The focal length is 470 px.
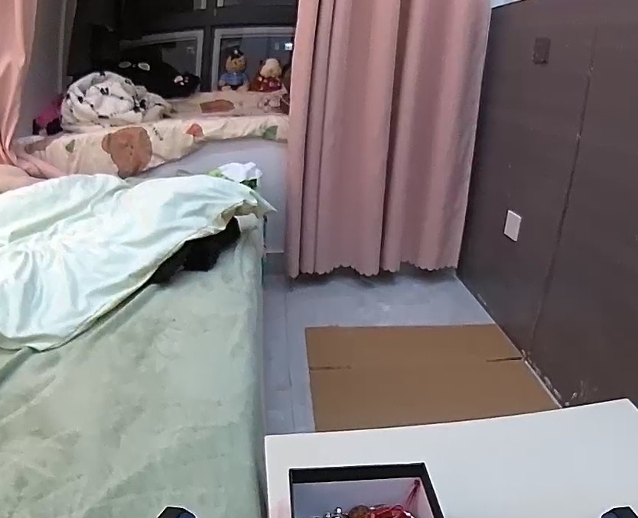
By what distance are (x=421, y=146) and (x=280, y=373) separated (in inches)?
39.28

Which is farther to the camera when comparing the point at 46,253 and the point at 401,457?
the point at 46,253

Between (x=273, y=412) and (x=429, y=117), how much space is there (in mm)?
1207

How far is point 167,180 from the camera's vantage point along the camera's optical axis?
1.03 m

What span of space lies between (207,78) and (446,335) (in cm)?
200.5

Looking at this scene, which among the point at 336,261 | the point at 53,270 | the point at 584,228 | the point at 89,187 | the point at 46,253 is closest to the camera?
the point at 53,270

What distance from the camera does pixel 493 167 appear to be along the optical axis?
1670mm

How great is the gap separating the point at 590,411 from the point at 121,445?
0.53 meters

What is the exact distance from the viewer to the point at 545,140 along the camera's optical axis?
131.6cm

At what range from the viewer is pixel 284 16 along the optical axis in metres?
2.50

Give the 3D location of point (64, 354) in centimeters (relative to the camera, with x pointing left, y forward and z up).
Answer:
(36.6, 59.3, -11.1)

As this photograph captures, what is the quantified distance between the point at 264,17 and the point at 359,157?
138.8 centimetres

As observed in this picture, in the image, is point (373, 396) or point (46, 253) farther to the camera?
point (373, 396)

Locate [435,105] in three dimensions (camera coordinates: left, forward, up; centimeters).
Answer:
(-41.4, 169.7, 60.0)

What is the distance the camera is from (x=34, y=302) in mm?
663

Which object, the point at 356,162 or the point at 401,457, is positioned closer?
the point at 401,457

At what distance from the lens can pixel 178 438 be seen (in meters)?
0.43

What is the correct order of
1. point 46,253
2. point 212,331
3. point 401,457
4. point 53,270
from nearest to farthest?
point 401,457, point 212,331, point 53,270, point 46,253

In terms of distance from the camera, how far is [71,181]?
1215mm

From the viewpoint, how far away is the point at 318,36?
154.6 centimetres

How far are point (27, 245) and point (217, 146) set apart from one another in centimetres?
92.4

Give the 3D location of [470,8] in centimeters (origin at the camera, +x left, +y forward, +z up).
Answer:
(-51.4, 156.1, 99.3)

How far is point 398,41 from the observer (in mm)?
1610
